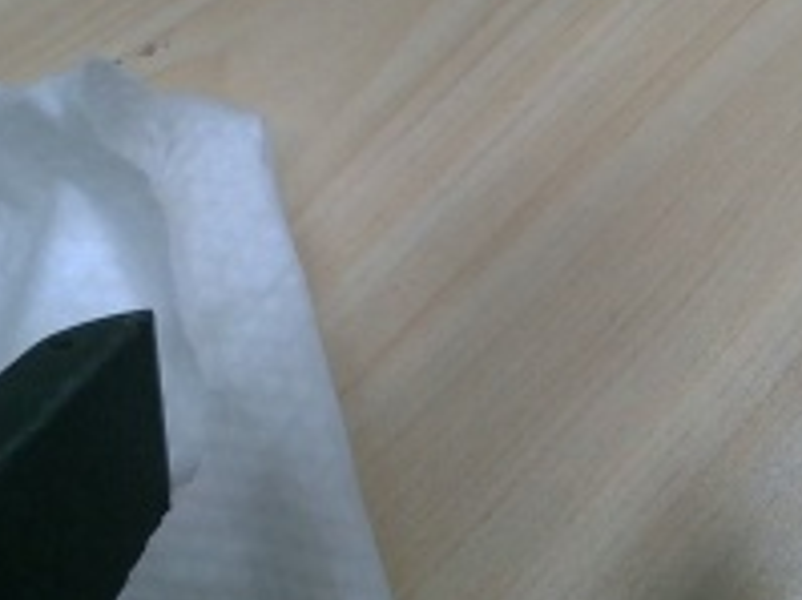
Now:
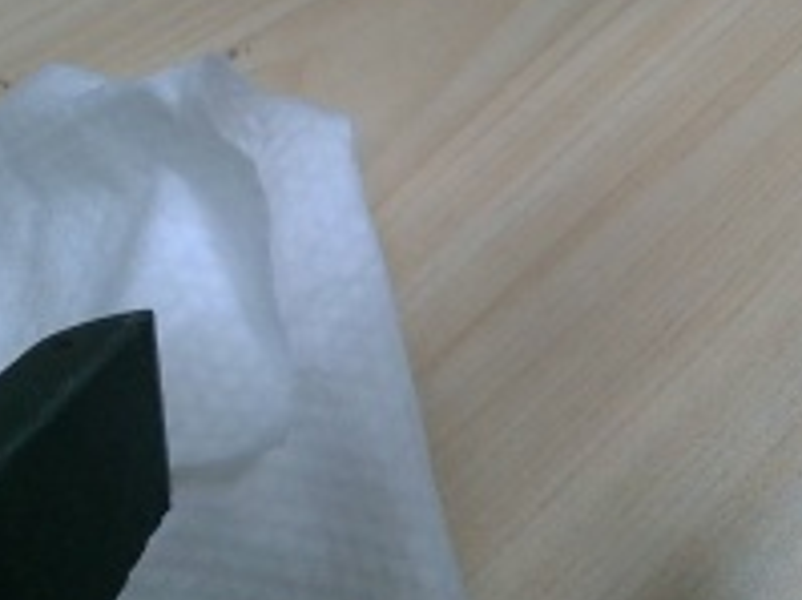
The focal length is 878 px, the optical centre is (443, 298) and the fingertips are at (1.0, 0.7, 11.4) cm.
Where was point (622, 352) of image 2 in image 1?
[566, 349]
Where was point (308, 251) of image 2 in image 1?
[217, 264]
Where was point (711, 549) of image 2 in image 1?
[663, 554]
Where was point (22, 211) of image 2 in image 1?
out of view
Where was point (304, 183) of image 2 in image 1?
[212, 189]
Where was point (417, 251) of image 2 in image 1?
[346, 254]
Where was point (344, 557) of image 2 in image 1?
[269, 587]
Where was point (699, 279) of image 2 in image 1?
[645, 267]
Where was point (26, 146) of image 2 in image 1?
out of view
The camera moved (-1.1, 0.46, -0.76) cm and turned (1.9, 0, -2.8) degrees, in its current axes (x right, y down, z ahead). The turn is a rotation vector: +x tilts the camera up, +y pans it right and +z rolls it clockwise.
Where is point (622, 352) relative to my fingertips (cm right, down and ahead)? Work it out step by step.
Same point in image 1: (566, 349)
Lens distortion: small
Corrected for the turn = (566, 349) rotated by (-1.9, 0, 2.8) degrees = (563, 384)
Parallax in x = 563 - 622 = -59 px
Pixels from centre = 563 - 443 = 120 px
Depth = (focal length · move right - pixels from centre · move ahead) / parallax = (878 · (-1.1) - 120 · (-0.76)) / (-59) = (-965.8 - (-91.2)) / (-59) = -874.6 / (-59) = 14.8 cm
Right of the camera = (x - centre x) · depth / focal length = (622 - 443) · 14.8 / 878 = 3.0 cm
Down from the camera = (y - centre y) · depth / focal length = (352 - 298) · 14.8 / 878 = 0.9 cm
Offset = (right, down, depth) - fingertips = (3.0, 0.9, 14.8) - (1.0, 0.7, 11.4) = (2.0, 0.2, 3.4) cm
Is that point where the fingertips would close? no
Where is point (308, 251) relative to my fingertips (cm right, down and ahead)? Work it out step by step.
Same point in image 1: (217, 264)
Lens distortion: small
Corrected for the turn = (217, 264) rotated by (-1.9, 0, 2.8) degrees = (218, 282)
Parallax in x = 218 - 308 = -90 px
Pixels from centre = 218 - 443 = -225 px
Depth = (focal length · move right - pixels from centre · move ahead) / parallax = (878 · (-1.1) - (-225) · (-0.76)) / (-90) = (-965.8 - 171) / (-90) = -1136.8 / (-90) = 12.6 cm
Right of the camera = (x - centre x) · depth / focal length = (308 - 443) · 12.6 / 878 = -1.9 cm
Down from the camera = (y - centre y) · depth / focal length = (251 - 298) · 12.6 / 878 = -0.7 cm
Offset = (right, down, depth) - fingertips = (-1.9, -0.7, 12.6) - (1.0, 0.7, 11.4) = (-2.9, -1.4, 1.2) cm
Is that point where the fingertips would close? no
